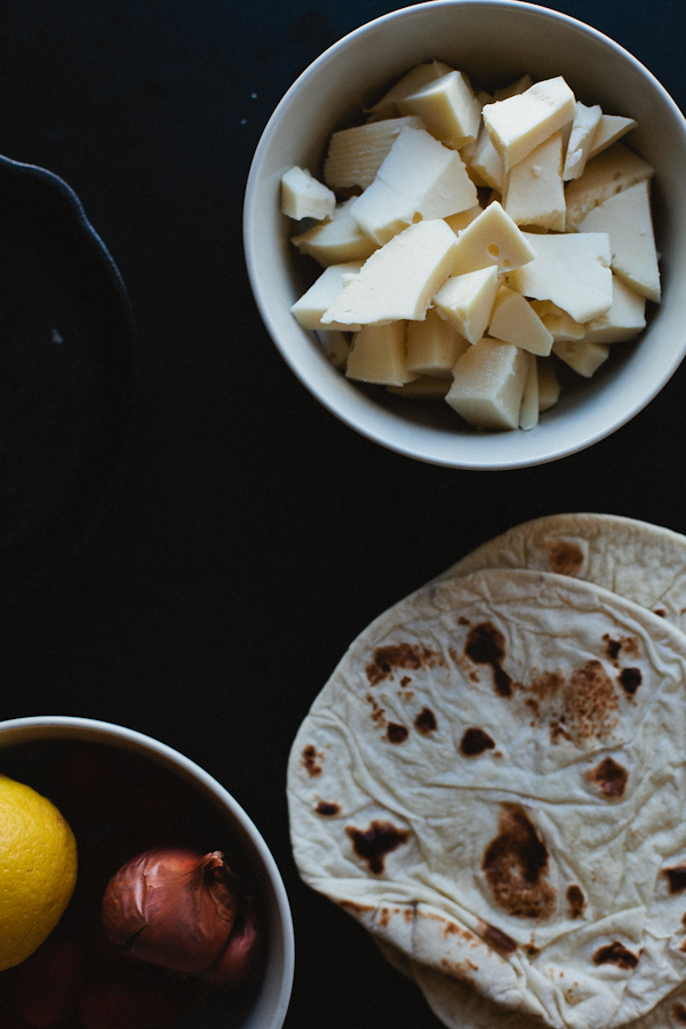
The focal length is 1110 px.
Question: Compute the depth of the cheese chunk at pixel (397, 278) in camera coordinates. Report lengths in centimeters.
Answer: Roughly 37.1 cm

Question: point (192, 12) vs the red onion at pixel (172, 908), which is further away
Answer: Point (192, 12)

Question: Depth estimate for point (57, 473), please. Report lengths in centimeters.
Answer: Roughly 42.1 cm

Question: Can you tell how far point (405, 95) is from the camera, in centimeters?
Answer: Roughly 39.4 cm

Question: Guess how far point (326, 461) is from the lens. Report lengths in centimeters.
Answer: Roughly 44.7 cm

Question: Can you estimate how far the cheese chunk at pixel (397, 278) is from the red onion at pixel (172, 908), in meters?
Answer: Roughly 0.220 m

